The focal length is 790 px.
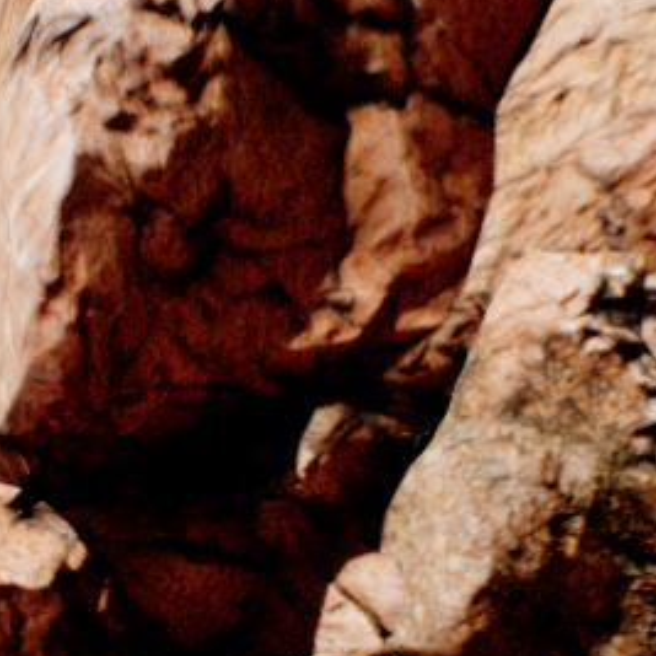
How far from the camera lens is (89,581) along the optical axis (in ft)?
34.8

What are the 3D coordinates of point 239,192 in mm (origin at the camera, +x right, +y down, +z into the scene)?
(-1264, -1716, 11099)

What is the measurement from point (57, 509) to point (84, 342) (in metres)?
3.39

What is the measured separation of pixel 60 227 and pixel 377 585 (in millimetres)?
6114

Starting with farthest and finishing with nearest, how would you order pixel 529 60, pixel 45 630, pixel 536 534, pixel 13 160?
pixel 529 60
pixel 13 160
pixel 45 630
pixel 536 534

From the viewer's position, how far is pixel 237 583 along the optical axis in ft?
35.9

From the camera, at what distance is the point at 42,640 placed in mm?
10288

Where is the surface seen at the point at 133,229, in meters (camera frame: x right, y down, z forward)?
(-2.49, -1.20, 10.11)

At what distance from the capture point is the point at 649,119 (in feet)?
35.1

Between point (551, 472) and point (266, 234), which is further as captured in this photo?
point (266, 234)

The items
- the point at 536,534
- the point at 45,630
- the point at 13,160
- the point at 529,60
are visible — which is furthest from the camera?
the point at 529,60

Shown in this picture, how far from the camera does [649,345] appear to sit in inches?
398

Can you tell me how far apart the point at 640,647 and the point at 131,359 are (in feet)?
22.2

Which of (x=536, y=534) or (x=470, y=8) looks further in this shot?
(x=470, y=8)

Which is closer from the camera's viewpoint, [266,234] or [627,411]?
[627,411]

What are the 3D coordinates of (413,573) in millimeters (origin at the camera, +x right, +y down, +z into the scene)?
(1060, 3117, 9953)

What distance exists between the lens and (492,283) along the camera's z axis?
37.2 ft

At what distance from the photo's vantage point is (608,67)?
11.3m

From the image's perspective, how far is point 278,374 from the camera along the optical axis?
36.5 feet

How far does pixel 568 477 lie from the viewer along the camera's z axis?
9523mm

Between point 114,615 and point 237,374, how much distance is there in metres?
3.90

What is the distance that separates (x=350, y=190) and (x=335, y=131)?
0.83m

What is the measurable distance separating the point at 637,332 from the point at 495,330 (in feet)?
5.08
